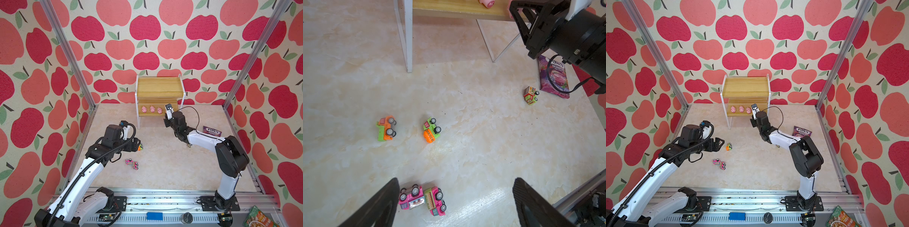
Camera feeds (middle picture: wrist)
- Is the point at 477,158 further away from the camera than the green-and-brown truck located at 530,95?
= No.
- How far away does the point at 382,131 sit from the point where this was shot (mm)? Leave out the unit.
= 261
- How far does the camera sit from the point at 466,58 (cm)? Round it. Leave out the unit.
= 41
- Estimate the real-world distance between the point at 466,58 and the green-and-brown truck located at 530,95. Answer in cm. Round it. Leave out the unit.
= 24
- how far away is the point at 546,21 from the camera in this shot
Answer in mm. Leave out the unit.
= 175
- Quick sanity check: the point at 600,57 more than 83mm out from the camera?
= Yes.
